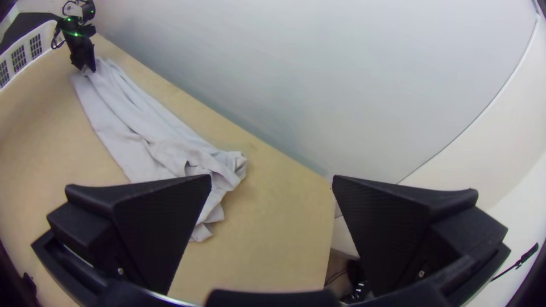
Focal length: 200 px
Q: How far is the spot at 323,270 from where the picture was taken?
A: 39.8cm.
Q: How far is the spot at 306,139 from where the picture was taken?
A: 70.0cm.
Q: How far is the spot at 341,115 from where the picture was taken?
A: 60.4cm.
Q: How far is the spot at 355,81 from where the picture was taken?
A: 52.7cm.
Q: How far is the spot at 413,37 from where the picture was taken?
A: 38.5cm.
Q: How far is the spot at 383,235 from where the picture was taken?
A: 5.6cm.
